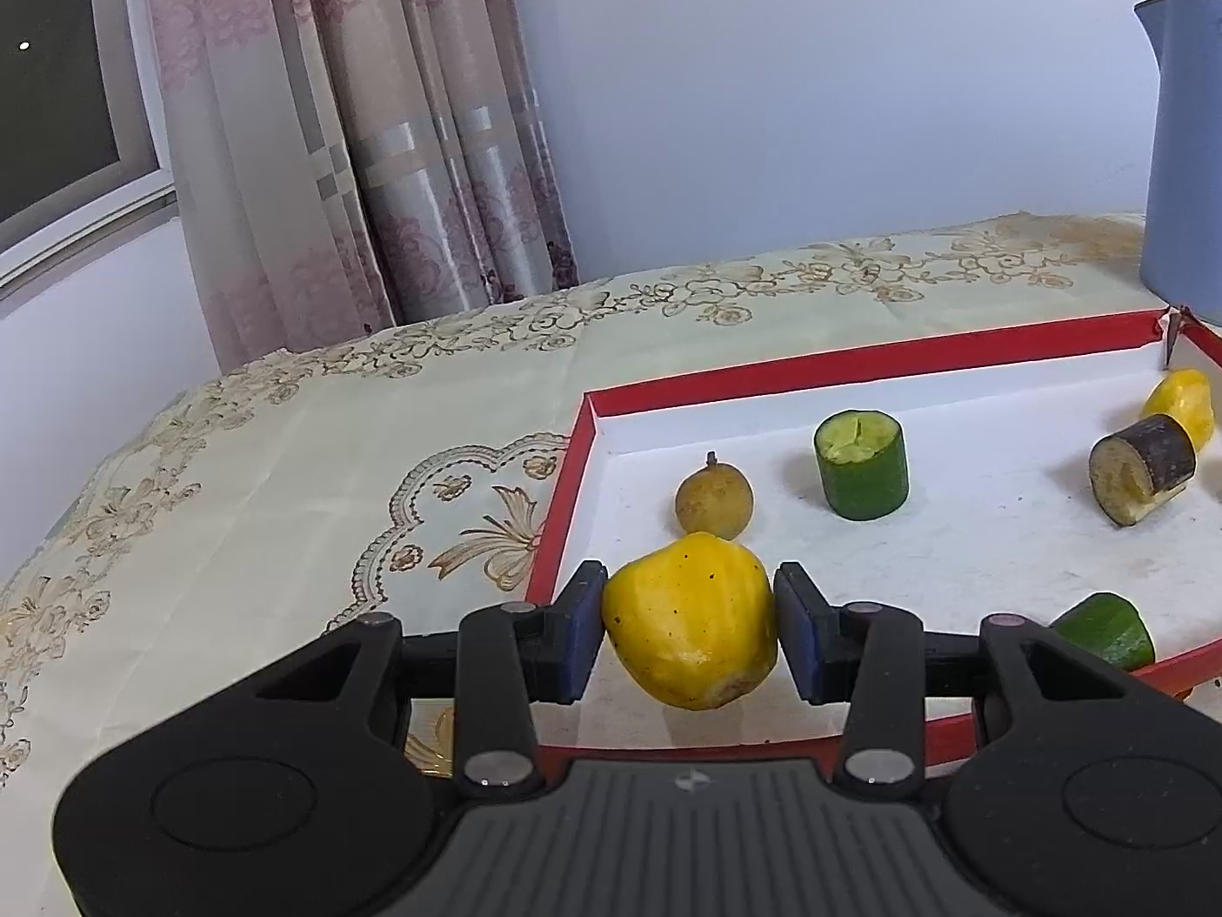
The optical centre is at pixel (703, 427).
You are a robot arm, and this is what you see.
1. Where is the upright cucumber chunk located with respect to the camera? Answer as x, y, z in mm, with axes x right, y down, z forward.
61, 16, 228
